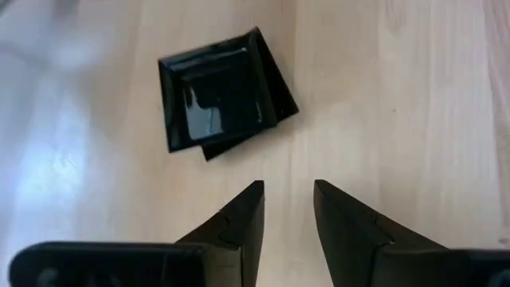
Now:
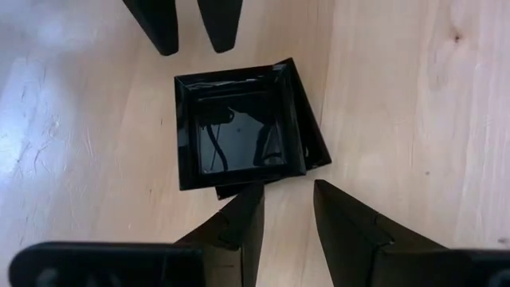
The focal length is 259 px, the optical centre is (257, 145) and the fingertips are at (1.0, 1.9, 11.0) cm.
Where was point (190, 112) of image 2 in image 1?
[176, 89]
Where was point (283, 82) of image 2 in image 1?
[252, 51]
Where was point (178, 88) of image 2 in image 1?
[162, 70]
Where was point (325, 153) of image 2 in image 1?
[294, 106]
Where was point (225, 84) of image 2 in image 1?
[203, 60]
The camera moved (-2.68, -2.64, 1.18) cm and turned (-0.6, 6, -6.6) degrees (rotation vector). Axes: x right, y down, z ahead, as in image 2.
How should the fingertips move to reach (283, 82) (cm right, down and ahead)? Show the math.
In image 1: (252, 51)
Lens distortion: small
Corrected for the turn = (252, 51) rotated by (0.6, -6, 6.6) degrees = (236, 46)
Parallax in x = 236 − 283 = -47 px
Pixels from centre = 236 − 257 = -21 px
Depth = (focal length × move right − pixels from centre × move ahead) ÷ parallax = (259 × (-2.68) − (-21) × 1.18) ÷ (-47) = (-694.12 − (-24.78)) ÷ (-47) = -669.34 ÷ (-47) = 14.2 cm
Right of the camera = (x − centre x) × depth ÷ focal length = (283 − 257) × 14.2 ÷ 259 = 1.4 cm
Down from the camera = (y − centre y) × depth ÷ focal length = (82 − 145) × 14.2 ÷ 259 = -3.5 cm
From the fingertips = (right, down, depth) − fingertips = (1.4, -3.5, 14.2) − (1.0, 1.9, 11.0) = (0.4, -5.4, 3.2) cm
Would the fingertips close on that exact spot? no
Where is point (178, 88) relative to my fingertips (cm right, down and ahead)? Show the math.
In image 1: (162, 70)
Lens distortion: small
Corrected for the turn = (162, 70) rotated by (0.6, -6, 6.6) degrees = (140, 51)
Parallax in x = 140 − 178 = -38 px
Pixels from centre = 140 − 257 = -117 px
Depth = (focal length × move right − pixels from centre × move ahead) ÷ parallax = (259 × (-2.68) − (-117) × 1.18) ÷ (-38) = (-694.12 − (-138.06)) ÷ (-38) = -556.06 ÷ (-38) = 14.6 cm
Right of the camera = (x − centre x) × depth ÷ focal length = (178 − 257) × 14.6 ÷ 259 = -4.5 cm
Down from the camera = (y − centre y) × depth ÷ focal length = (88 − 145) × 14.6 ÷ 259 = -3.2 cm
From the fingertips = (right, down, depth) − fingertips = (-4.5, -3.2, 14.6) − (1.0, 1.9, 11.0) = (-5.5, -5.1, 3.6) cm
Would the fingertips close on that exact spot? no
